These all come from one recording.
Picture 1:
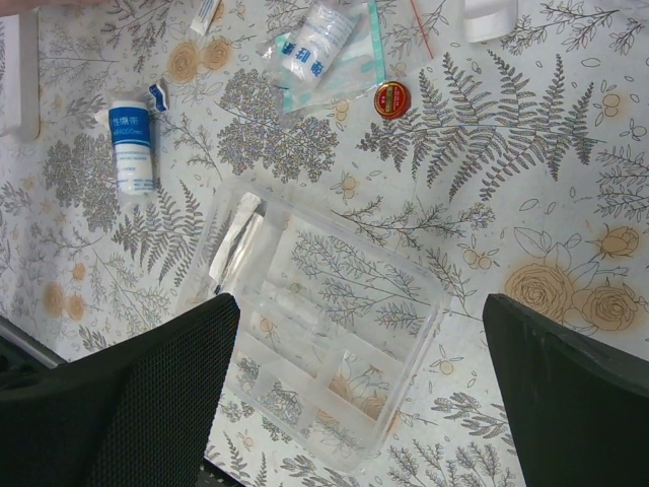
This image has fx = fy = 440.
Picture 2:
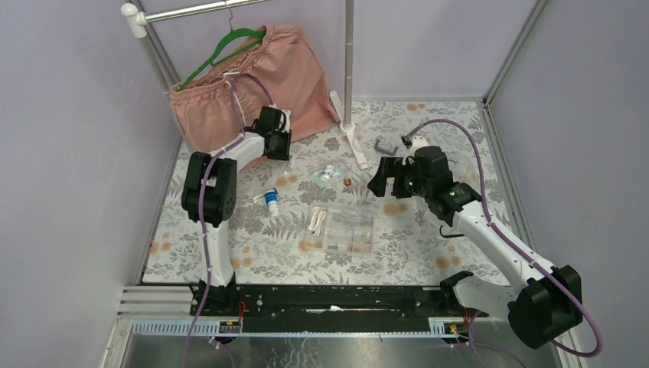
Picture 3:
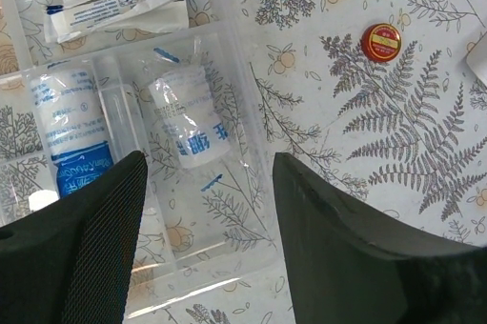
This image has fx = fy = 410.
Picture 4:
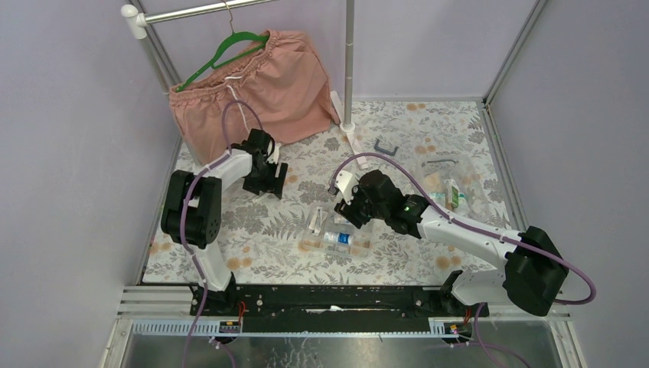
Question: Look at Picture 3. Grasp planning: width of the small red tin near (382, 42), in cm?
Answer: My estimate is 2.8 cm.

